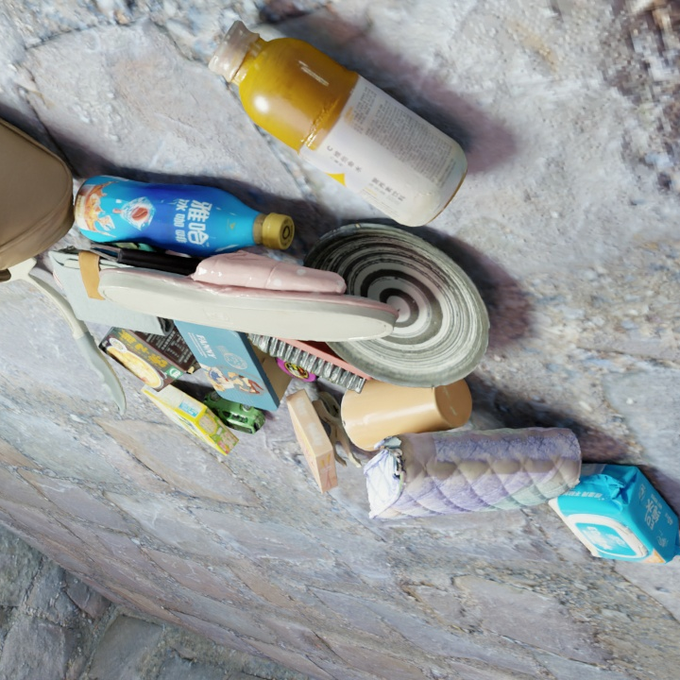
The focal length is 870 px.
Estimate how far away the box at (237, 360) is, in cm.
97.5
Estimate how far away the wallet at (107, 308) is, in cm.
94.8
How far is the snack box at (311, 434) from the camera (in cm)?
106.6
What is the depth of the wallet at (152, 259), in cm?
85.1
